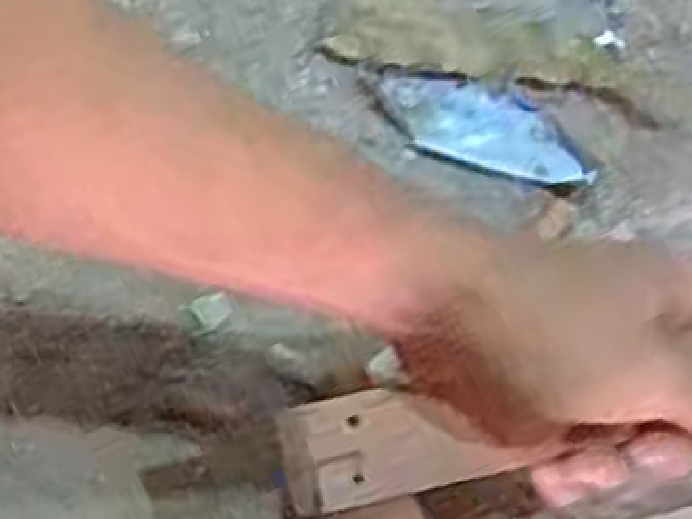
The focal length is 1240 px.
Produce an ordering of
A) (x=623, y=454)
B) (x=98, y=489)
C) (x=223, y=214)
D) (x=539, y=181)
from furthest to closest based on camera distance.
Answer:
1. (x=539, y=181)
2. (x=98, y=489)
3. (x=623, y=454)
4. (x=223, y=214)

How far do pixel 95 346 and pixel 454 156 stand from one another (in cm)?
17.4

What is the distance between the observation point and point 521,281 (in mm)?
392

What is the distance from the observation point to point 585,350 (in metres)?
0.391

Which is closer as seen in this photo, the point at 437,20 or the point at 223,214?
the point at 223,214

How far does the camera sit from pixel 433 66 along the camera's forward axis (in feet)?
1.784

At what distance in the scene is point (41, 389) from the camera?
494 mm

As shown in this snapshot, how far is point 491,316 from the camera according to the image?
0.389m

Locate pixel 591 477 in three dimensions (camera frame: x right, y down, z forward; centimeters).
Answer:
(8.3, 7.5, 43.8)

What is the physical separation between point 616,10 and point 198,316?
0.753ft

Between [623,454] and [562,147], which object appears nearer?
[623,454]

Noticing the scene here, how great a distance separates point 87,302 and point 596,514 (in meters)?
0.221

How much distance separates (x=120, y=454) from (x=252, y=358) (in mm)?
66

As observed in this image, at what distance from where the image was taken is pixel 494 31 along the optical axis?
0.552 metres

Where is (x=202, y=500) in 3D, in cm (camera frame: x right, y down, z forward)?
(-5.7, 9.7, 49.5)

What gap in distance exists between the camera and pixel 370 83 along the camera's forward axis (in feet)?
1.782

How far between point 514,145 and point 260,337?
13.8 centimetres

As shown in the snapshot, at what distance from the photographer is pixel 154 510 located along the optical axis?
49.3cm

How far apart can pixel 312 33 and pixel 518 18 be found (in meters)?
0.091

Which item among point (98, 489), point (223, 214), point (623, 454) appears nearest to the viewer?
point (223, 214)

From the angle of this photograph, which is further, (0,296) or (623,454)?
(0,296)

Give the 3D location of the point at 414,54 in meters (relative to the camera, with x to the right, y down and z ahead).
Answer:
(0.029, -0.089, 0.543)

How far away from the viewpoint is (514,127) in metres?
0.543
